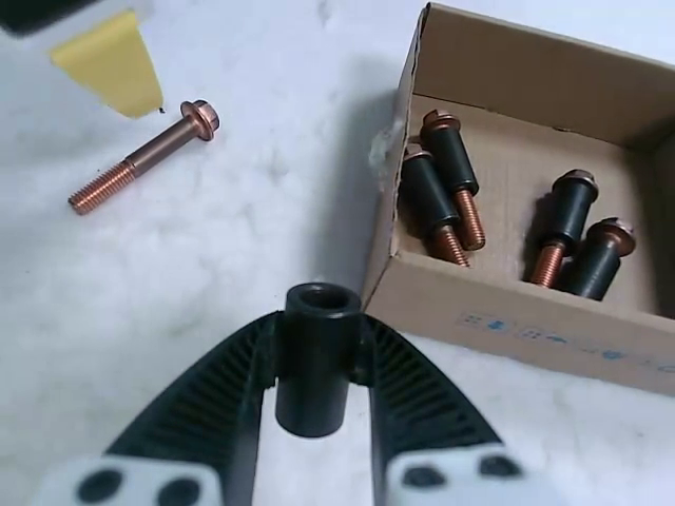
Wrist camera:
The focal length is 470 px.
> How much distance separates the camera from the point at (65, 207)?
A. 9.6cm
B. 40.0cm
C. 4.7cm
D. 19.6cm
D.
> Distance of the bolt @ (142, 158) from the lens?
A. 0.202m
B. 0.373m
A.
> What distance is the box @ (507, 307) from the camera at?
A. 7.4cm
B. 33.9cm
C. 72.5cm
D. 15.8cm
D.
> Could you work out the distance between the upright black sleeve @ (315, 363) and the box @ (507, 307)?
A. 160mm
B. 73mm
B.
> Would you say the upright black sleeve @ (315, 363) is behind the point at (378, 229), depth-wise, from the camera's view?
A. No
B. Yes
A.
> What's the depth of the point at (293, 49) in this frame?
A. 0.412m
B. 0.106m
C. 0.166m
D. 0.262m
D.
